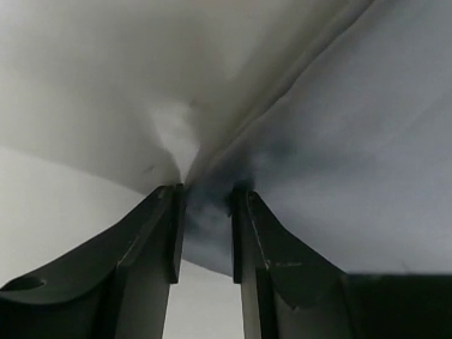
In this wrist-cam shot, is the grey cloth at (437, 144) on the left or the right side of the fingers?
right
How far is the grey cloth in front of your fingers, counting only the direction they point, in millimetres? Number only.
12
